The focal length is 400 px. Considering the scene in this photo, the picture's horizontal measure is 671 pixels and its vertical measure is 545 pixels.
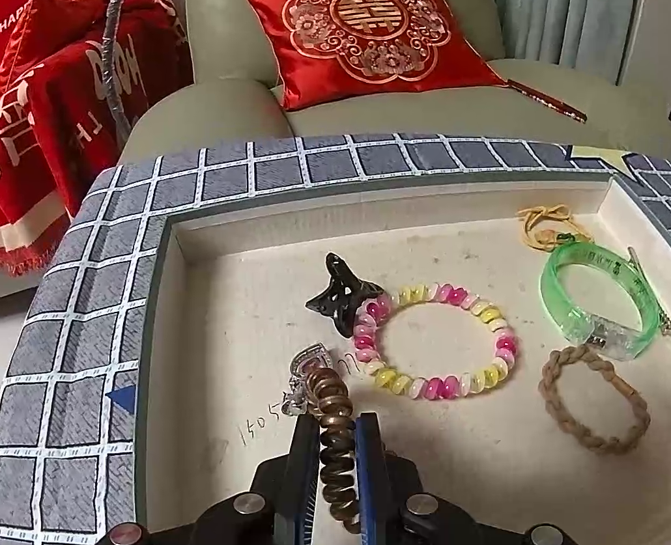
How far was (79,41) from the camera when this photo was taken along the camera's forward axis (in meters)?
0.632

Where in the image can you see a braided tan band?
[592, 402]

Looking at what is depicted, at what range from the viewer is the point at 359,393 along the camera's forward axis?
159mm

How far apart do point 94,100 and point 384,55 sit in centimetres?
51.2

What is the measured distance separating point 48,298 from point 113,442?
116 millimetres

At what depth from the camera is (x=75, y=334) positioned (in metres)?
0.194

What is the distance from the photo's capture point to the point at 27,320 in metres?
0.195

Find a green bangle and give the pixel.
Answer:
(595, 301)

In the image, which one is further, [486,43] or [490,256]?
[486,43]

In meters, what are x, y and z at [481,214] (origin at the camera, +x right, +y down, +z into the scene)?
(0.089, -0.037, 0.234)

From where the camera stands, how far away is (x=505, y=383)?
159 millimetres

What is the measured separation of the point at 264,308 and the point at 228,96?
0.506m

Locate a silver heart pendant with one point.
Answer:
(310,363)

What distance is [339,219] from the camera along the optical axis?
0.220 meters

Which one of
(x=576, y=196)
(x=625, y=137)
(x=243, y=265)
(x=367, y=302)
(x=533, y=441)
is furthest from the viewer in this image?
(x=625, y=137)

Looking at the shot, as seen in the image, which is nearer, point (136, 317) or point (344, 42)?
point (136, 317)

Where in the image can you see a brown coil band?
(333, 437)

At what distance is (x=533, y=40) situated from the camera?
2.864 feet

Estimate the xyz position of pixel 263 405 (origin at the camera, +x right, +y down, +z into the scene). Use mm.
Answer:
(-30, 55, 157)

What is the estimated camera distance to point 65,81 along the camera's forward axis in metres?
0.509

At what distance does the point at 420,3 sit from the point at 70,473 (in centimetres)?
86.4

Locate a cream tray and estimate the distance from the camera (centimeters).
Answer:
(536, 502), 12.2 centimeters

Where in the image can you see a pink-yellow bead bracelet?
[436, 340]
